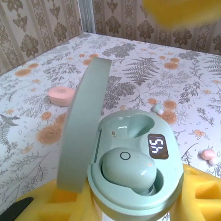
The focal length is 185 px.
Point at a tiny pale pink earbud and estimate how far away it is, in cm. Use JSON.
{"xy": [209, 155], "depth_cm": 28.4}
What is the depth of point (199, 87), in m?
0.448
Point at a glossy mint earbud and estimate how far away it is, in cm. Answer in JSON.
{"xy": [129, 169], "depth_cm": 6.6}
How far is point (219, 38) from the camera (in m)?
0.608
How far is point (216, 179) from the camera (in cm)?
7.0
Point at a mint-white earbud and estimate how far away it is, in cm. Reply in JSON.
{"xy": [158, 107], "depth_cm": 38.6}
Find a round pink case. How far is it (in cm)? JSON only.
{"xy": [61, 95], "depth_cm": 38.0}
